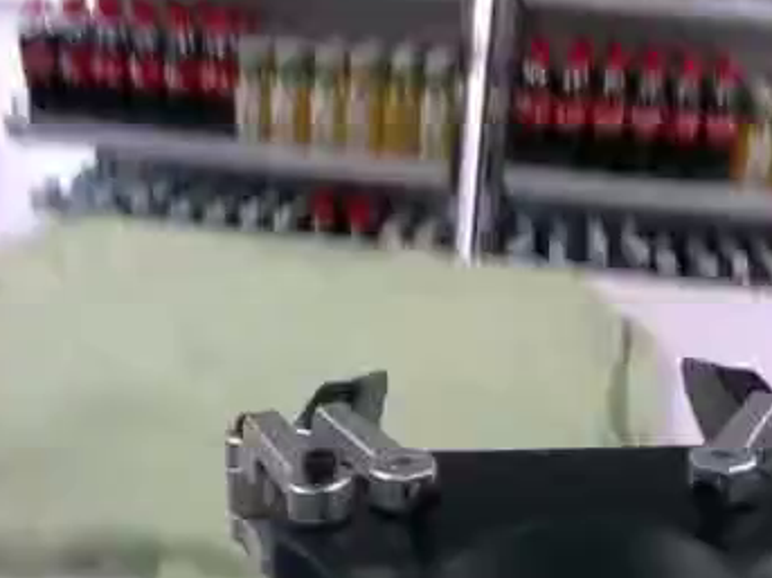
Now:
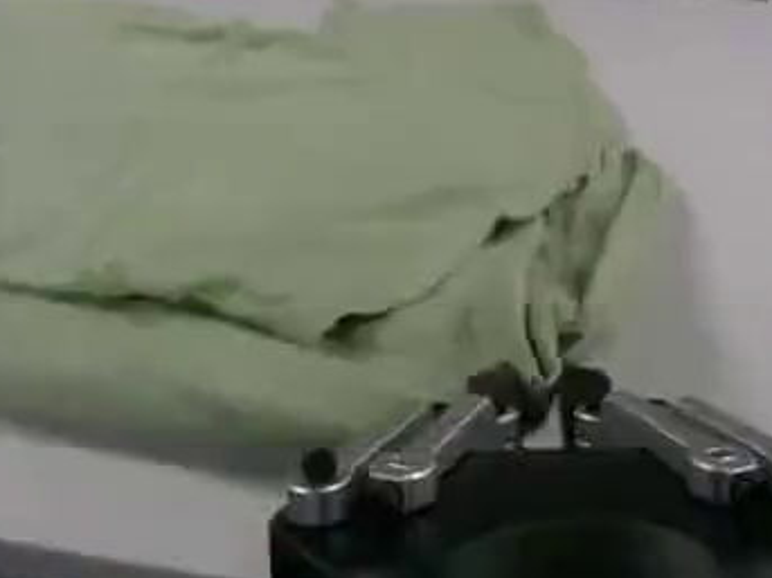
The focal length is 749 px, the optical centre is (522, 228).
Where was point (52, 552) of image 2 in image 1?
out of view
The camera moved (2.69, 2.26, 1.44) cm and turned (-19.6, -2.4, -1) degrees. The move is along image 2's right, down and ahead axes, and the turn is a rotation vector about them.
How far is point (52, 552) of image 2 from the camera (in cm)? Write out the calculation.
In image 1: out of view, so can't triangulate
Depth by eye ~ 21.7 cm
